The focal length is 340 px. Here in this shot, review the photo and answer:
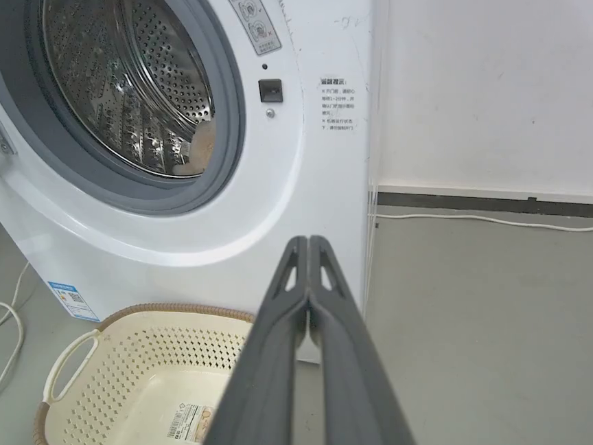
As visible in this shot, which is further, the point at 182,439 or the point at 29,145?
the point at 182,439

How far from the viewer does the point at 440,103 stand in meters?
0.776

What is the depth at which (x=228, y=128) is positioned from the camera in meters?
0.364

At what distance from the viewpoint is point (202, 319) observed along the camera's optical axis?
546 millimetres

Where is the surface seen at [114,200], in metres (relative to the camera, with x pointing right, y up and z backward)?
(-0.261, 0.032, -0.480)

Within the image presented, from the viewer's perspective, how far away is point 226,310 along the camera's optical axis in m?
0.533

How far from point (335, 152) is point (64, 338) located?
0.728 metres

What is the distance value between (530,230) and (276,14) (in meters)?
0.841

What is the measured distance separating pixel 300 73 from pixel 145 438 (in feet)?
1.908

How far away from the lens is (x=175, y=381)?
599 millimetres

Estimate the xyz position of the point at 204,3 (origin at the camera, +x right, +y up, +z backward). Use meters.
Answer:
(-0.083, 0.197, -0.300)

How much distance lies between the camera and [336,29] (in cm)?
26.6

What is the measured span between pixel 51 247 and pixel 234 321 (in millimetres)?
338

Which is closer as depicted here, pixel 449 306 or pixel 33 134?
pixel 33 134

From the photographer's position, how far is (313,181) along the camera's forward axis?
35.4cm

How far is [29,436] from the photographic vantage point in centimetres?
54.5

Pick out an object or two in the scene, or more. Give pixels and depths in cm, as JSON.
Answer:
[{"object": "plush laundry", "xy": [198, 150], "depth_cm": 63.7}]

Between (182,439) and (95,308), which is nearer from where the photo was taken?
(182,439)
